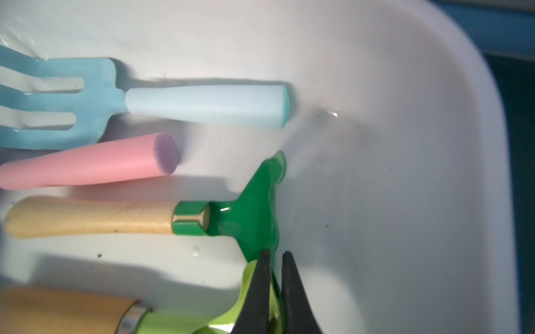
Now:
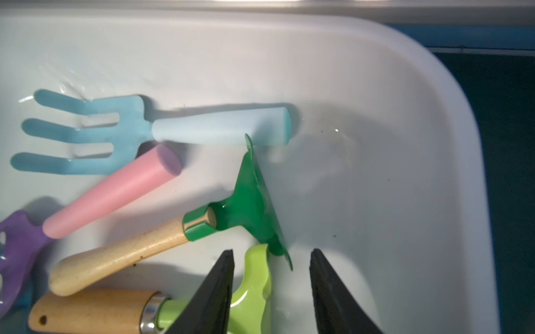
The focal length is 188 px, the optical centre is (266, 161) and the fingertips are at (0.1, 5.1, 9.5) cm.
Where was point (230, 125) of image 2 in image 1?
[220, 102]
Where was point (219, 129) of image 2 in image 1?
[207, 105]
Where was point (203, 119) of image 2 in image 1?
[188, 92]
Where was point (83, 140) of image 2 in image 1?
[35, 108]
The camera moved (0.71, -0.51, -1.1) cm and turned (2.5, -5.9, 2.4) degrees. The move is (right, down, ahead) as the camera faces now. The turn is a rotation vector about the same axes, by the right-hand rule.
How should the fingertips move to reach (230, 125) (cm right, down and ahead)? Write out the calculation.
Same point in image 1: (220, 102)
Lens distortion: small
Corrected for the turn = (220, 102) rotated by (-2.5, 5.9, -2.4) degrees = (238, 113)
Disparity in y = 113 - 125 = -12 px
Pixels from centre = 113 - 161 = -48 px
Depth = (focal length × move down - pixels from centre × move ahead) / disparity = (188 × (-0.51) - (-48) × (-1.1)) / (-12) = (-95.88 - 52.8) / (-12) = -148.68 / (-12) = 12.4 cm
Right of the camera ≈ -2.4 cm
Down from the camera ≈ -2.2 cm
From the fingertips = (right, down, depth) - fingertips = (-2.4, -2.2, 12.4) - (0.1, 5.1, 9.5) = (-2.5, -7.3, 2.9) cm
Between the fingers? no
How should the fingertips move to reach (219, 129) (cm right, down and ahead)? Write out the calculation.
Same point in image 1: (207, 105)
Lens distortion: small, but non-square pixels can throw off triangulation
Estimated depth ≈ 13.2 cm
Right of the camera = (x - centre x) × depth / focal length = (219 - 266) × 13.2 / 188 = -3.3 cm
Down from the camera = (y - centre y) × depth / focal length = (129 - 161) × 13.2 / 188 = -2.2 cm
From the fingertips = (right, down, depth) - fingertips = (-3.3, -2.2, 13.2) - (0.1, 5.1, 9.5) = (-3.4, -7.3, 3.7) cm
Between the fingers? no
